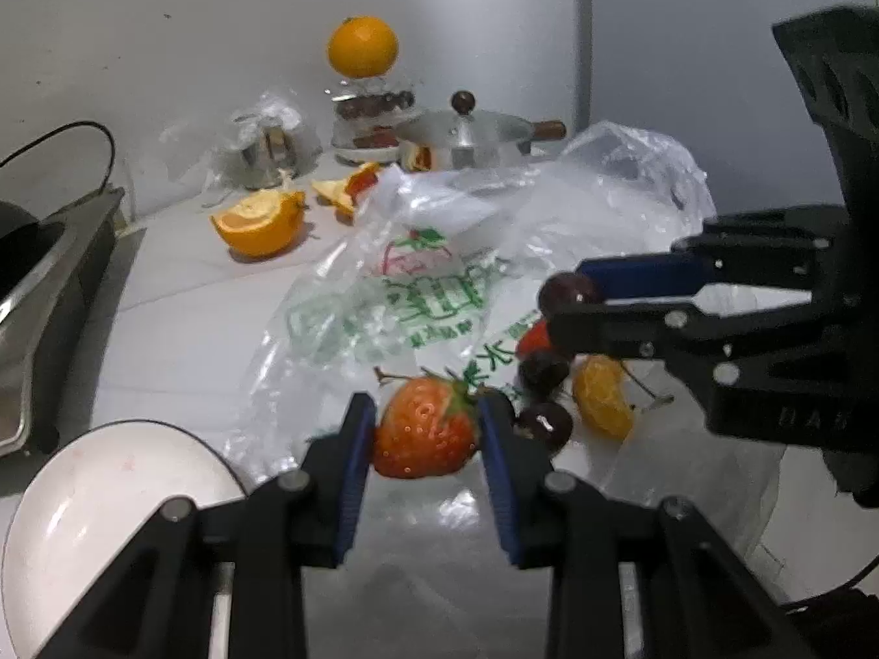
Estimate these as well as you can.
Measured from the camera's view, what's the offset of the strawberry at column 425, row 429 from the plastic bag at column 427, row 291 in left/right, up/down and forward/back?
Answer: 0.1 in left, then 1.7 in down, then 7.4 in back
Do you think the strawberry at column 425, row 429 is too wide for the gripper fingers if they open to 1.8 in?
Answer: No
